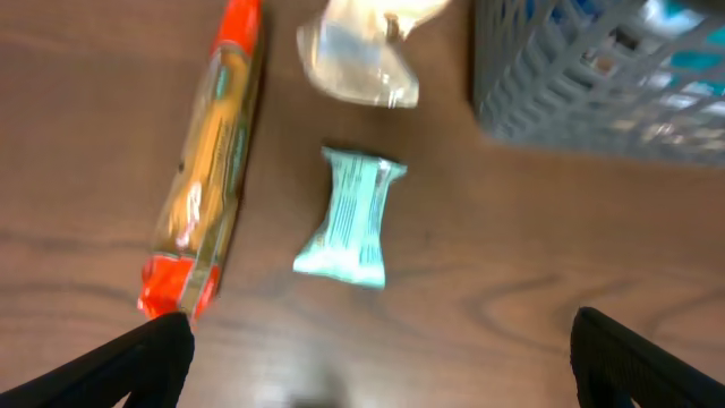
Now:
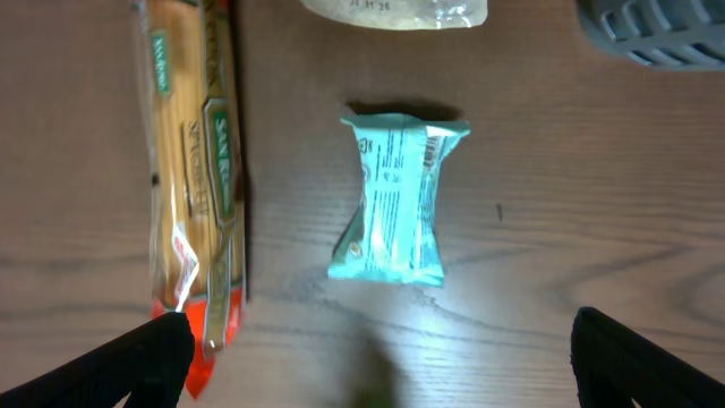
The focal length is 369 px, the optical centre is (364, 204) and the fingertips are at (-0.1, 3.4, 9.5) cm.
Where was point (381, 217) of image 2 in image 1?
[342, 215]
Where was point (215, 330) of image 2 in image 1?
[192, 294]
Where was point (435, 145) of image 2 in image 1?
[383, 172]
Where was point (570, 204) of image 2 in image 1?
[477, 235]
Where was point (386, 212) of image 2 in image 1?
[346, 213]
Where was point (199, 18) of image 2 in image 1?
[247, 71]
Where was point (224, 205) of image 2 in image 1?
[230, 188]
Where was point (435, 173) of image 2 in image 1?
[383, 193]
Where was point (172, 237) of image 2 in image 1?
[189, 194]
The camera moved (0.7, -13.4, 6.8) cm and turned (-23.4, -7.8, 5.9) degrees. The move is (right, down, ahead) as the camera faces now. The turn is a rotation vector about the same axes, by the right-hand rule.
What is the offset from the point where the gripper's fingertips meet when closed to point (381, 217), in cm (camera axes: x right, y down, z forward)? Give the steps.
Same point in image 1: (342, 215)
Lens distortion: small
Without the rotation = (342, 215) rotated by (23.4, 7.8, -5.9) degrees = (386, 57)
Shift in y = 57 − 217 = -160 px
Pixels from centre = 57 − 204 = -147 px
Depth = (focal length × move down − pixels from centre × move ahead) / shift = (369 × (-13.4) − (-147) × 6.8) / (-160) = (-4944.6 − (-999.6)) / (-160) = -3945 / (-160) = 24.7 cm
Right of the camera = (x − centre x) × depth / focal length = (381 − 364) × 24.7 / 369 = 1.1 cm
Down from the camera = (y − centre y) × depth / focal length = (217 − 204) × 24.7 / 369 = 0.9 cm
Offset = (right, down, depth) − fingertips = (1.1, 0.9, 24.7) − (-0.1, 3.4, 9.5) = (1.2, -2.5, 15.2) cm
If I closed now, would that point be between the fingertips? no
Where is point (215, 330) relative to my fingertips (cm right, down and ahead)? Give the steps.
Same point in image 1: (192, 294)
Lens distortion: small
Without the rotation = (192, 294) rotated by (23.4, 7.8, -5.9) degrees = (255, 154)
Shift in y = 154 − 330 = -176 px
Pixels from centre = 154 − 204 = -50 px
Depth = (focal length × move down − pixels from centre × move ahead) / shift = (369 × (-13.4) − (-50) × 6.8) / (-176) = (-4944.6 − (-340)) / (-176) = -4604.6 / (-176) = 26.2 cm
Right of the camera = (x − centre x) × depth / focal length = (215 − 364) × 26.2 / 369 = -10.6 cm
Down from the camera = (y − centre y) × depth / focal length = (330 − 204) × 26.2 / 369 = 8.9 cm
Offset = (right, down, depth) − fingertips = (-10.6, 8.9, 26.2) − (-0.1, 3.4, 9.5) = (-10.5, 5.5, 16.7) cm
If I closed now, would that point be between the fingertips? no
